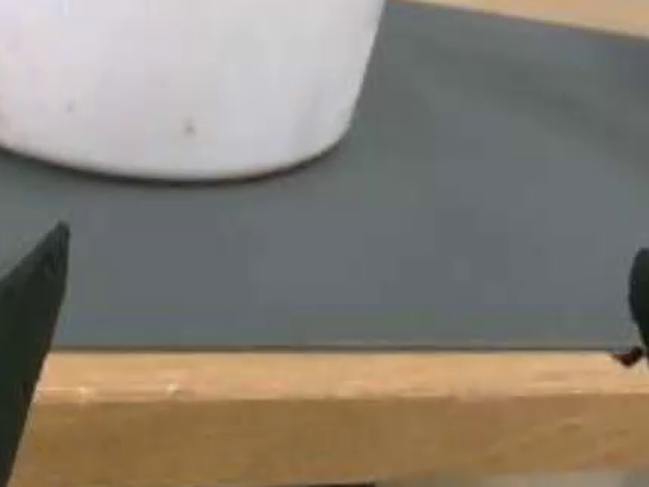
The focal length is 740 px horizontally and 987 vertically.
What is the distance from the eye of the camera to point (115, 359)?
200mm

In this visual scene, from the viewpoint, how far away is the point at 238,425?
7.96 inches

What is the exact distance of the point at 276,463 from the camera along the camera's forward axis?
0.21m

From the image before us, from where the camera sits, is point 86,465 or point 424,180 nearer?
point 86,465

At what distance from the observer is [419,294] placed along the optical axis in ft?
0.82

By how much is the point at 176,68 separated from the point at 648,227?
0.21 m

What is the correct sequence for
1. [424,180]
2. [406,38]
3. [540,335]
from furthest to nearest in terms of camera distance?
[406,38], [424,180], [540,335]

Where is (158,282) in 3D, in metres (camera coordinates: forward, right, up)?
(0.226, -0.052, -0.009)

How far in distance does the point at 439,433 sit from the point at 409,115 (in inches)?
7.29

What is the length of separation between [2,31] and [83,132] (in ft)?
0.12

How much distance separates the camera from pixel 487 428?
0.23 m

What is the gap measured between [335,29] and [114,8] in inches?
3.28

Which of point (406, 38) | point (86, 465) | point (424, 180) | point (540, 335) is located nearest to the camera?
point (86, 465)

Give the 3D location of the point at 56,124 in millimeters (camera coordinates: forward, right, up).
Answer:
(256, -95, 31)

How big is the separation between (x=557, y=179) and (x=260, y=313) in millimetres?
186

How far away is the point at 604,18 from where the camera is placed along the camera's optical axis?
0.70 metres

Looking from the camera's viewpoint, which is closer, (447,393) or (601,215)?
(447,393)

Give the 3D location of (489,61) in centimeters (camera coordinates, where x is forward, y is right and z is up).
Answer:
(49.6, 10.9, 9.0)

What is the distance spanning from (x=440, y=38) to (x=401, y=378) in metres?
0.33

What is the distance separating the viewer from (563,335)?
24.9cm

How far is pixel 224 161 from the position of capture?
281mm

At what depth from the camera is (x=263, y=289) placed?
234 mm

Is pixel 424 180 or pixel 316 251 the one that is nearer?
pixel 316 251
